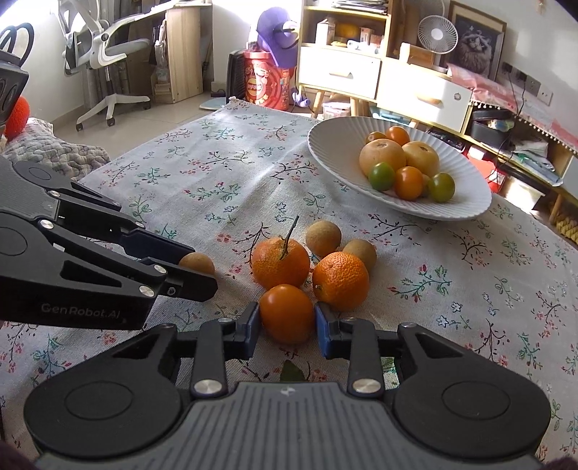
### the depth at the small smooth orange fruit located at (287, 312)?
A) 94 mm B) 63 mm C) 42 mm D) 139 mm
D

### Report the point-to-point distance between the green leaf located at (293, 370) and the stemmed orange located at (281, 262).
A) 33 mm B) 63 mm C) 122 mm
B

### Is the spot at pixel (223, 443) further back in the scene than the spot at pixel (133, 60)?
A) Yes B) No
B

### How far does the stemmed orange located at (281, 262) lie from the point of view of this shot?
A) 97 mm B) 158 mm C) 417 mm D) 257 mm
B

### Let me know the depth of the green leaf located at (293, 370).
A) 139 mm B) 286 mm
A

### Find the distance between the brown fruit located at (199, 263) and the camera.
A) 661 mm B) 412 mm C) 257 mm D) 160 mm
D

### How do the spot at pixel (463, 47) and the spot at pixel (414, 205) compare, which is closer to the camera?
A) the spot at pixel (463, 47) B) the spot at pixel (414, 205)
B

